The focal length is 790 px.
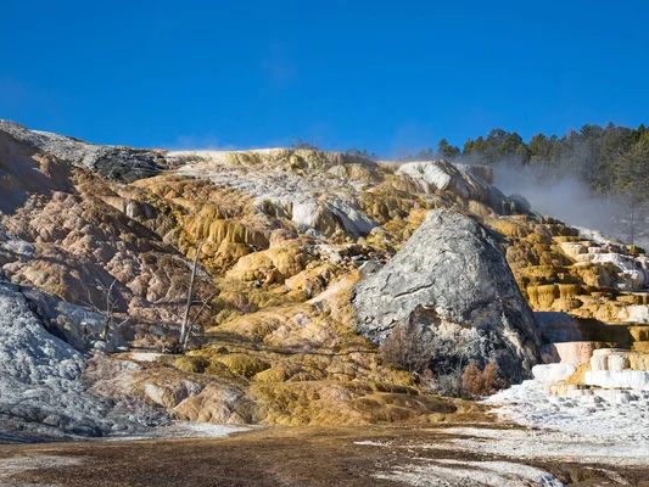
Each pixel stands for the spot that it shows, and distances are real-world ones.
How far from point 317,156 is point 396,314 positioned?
24411mm

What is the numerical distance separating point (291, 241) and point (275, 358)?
12.6 meters

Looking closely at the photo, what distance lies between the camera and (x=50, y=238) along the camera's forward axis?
32.0 metres

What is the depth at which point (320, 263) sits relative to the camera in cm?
3619

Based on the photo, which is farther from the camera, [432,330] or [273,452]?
[432,330]

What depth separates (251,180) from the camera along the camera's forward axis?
46146mm

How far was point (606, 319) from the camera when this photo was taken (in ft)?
114

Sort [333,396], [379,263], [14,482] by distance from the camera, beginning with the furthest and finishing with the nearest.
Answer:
[379,263] > [333,396] > [14,482]

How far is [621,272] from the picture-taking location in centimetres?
4479

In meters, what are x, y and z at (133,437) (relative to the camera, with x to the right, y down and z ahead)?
(-4.37, 4.44, 17.99)

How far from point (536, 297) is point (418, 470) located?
990 inches

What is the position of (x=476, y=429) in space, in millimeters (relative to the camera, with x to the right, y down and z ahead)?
(3663, 4469, 18962)

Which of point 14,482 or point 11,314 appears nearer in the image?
point 14,482

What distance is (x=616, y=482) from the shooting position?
1248 centimetres

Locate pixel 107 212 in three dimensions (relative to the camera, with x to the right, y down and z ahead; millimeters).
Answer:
(-9856, -1412, 35790)

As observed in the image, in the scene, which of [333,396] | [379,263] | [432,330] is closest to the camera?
[333,396]

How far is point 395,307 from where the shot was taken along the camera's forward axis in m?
29.8

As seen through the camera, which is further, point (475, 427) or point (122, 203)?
point (122, 203)

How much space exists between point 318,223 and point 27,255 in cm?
1675

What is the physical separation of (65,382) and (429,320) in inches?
530

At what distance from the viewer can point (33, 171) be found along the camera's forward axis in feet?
119

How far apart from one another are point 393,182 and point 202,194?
15.4 m

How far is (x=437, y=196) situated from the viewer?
5386 cm
